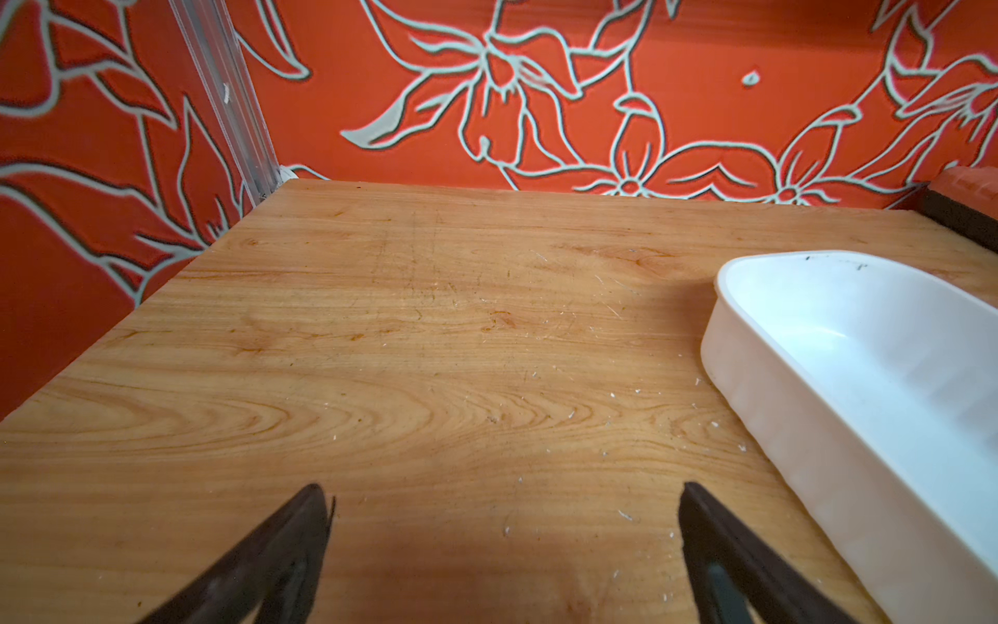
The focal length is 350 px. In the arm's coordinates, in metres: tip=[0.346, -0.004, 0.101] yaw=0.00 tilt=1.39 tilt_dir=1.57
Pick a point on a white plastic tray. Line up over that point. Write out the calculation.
White plastic tray: pixel (850, 352)
Where the gripper would land: (498, 602)
Gap right in the image: about 0.271 m
Gap up in the image: about 0.149 m
Image right, in the arm's axes = (cos(yaw), sin(yaw)) = (cos(0.00), sin(0.00)) = (1.000, 0.000)
Image up, in the arm's axes = (-sin(yaw), cos(yaw)) = (0.000, 1.000)
Move = gap right * image right + gap up * image up = 0.271 * (1.000, 0.000) + 0.149 * (0.000, 1.000) = (0.271, 0.149) m
New position = tip + move = (0.346, -0.004) + (0.271, 0.149) = (0.617, 0.145) m
Length of the move = sqrt(0.271^2 + 0.149^2) = 0.309 m
Lined up before moving (within 0.02 m)? 0.309 >= 0.02, so no
